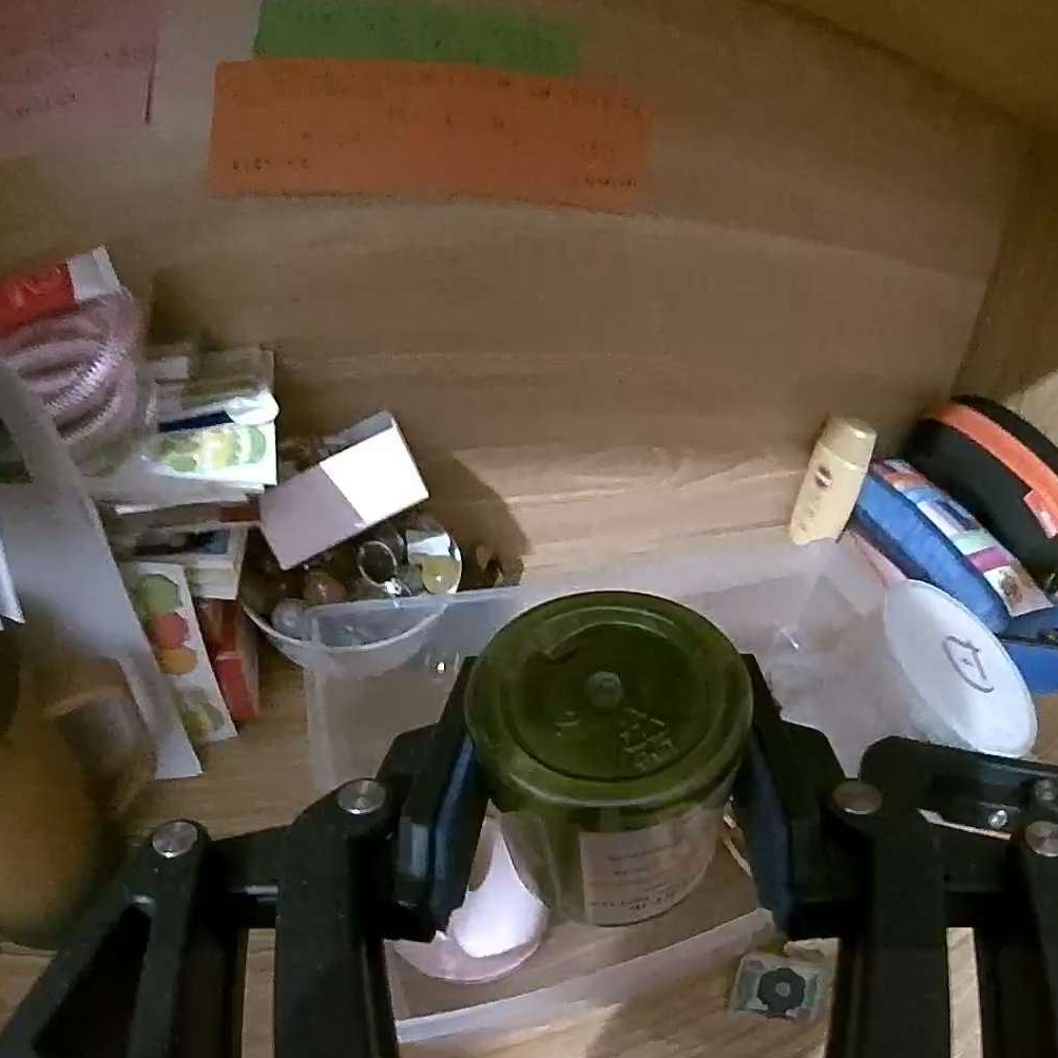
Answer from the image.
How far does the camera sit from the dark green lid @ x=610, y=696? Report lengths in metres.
0.091 m.
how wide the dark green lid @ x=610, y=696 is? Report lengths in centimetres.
4.3 cm.
